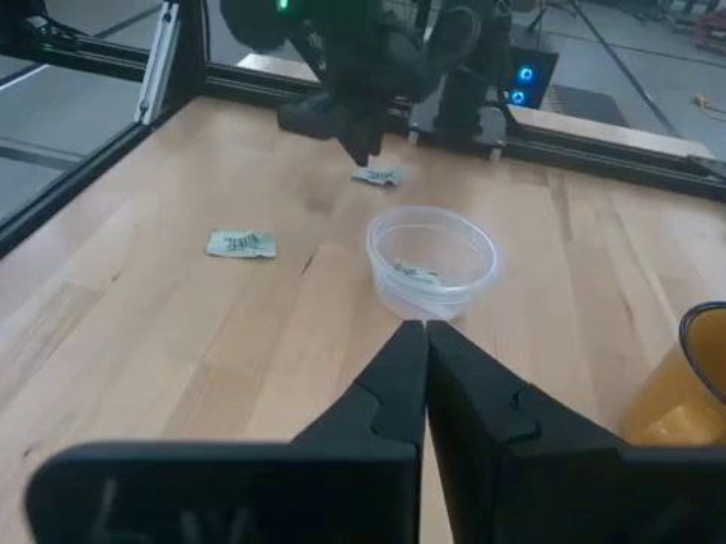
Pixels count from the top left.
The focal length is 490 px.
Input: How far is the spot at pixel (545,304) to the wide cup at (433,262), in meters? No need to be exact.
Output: About 0.10 meters.
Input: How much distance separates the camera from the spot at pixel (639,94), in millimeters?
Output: I'd estimate 3600 millimeters.
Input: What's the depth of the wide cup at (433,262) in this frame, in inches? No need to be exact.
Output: Its depth is about 17 inches.
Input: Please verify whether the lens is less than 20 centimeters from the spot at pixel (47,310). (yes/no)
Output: no
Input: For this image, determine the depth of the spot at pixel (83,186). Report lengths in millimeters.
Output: Maybe 470 millimeters.
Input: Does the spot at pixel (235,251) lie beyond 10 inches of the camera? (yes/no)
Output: yes
